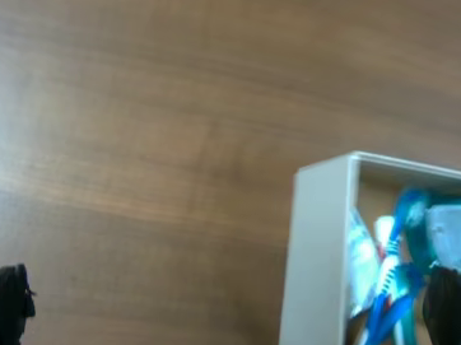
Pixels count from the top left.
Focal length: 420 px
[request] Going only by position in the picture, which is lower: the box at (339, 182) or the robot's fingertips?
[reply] The robot's fingertips.
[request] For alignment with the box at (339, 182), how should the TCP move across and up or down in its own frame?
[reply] 8.2 cm to the right / 9.1 cm down.
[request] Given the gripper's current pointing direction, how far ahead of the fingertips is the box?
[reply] Around 19.2 cm.
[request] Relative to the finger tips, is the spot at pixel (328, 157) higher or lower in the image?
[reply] Higher.
